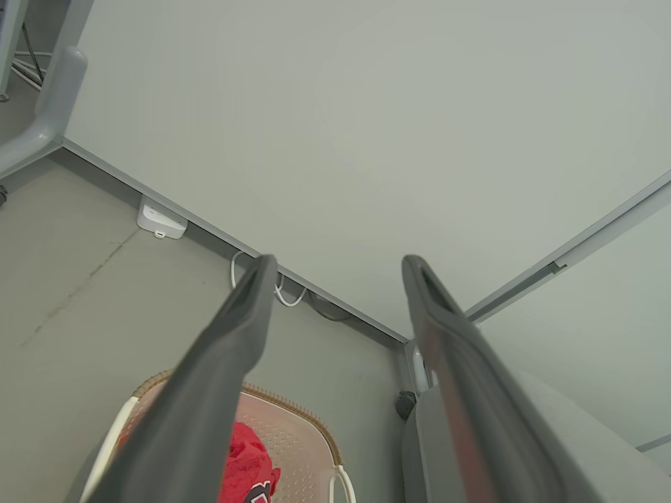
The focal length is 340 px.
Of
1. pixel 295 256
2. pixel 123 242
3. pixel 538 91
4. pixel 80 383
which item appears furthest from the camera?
pixel 295 256

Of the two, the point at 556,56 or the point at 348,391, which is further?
the point at 348,391

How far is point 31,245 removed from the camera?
54.4cm

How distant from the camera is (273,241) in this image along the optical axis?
2.443 feet

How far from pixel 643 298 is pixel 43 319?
124.1cm

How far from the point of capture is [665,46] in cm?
48.9

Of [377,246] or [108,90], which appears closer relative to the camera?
[108,90]

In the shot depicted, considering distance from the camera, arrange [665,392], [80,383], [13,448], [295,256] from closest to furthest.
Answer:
[13,448] → [80,383] → [295,256] → [665,392]

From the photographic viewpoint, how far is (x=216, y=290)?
728 mm

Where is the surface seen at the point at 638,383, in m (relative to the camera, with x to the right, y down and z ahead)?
(0.981, 0.432, 1.041)

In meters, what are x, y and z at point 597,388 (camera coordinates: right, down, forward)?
(0.850, 0.449, 1.060)

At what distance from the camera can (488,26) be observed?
490 mm

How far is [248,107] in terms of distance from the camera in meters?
0.57

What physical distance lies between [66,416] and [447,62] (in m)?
0.74

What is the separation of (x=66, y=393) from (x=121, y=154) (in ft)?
1.35

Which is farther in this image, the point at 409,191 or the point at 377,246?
the point at 377,246

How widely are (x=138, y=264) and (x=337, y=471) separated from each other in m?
0.50

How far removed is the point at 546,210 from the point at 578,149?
0.438 ft

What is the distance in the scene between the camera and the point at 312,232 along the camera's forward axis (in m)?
0.73

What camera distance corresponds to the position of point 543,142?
593mm

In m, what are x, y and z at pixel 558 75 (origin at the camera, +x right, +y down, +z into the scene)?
(0.366, -0.290, 0.527)

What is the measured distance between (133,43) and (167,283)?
41.0cm

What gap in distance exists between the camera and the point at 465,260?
0.76 m
